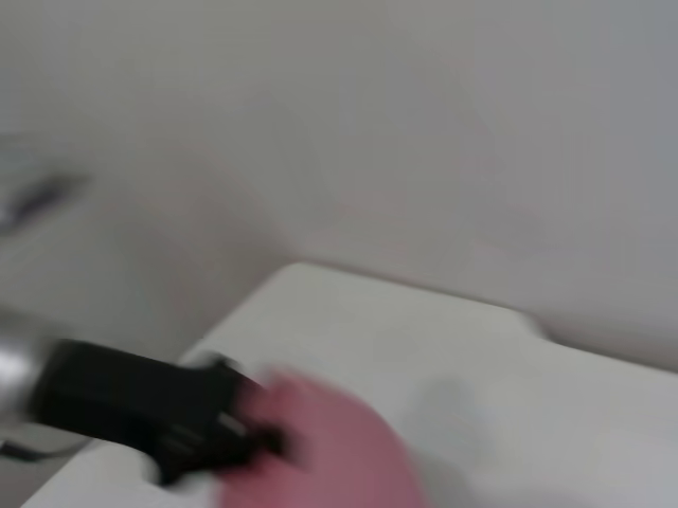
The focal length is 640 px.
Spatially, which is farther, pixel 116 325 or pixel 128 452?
pixel 116 325

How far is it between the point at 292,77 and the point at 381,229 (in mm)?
162

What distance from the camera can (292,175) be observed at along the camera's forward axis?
641 mm

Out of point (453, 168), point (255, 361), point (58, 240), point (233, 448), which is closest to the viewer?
point (233, 448)

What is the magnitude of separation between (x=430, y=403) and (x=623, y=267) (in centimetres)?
17.5

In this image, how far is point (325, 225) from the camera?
66.9 cm

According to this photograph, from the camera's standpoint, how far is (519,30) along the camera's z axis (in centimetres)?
36.6

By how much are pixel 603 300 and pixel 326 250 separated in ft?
1.031

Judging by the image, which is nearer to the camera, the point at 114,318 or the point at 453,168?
the point at 453,168

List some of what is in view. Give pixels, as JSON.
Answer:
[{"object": "bowl", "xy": [334, 451]}]

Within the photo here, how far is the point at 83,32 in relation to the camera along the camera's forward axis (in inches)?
28.40

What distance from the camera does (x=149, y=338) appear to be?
1205 mm

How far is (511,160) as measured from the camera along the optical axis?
1.438ft

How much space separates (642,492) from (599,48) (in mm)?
247

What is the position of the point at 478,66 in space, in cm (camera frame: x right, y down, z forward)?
(8.2, -11.8, 40.2)

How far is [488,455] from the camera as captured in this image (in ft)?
1.434

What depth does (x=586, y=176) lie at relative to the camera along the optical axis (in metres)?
0.408

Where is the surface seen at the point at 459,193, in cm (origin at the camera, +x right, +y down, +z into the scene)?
(8.7, -4.8, 49.6)
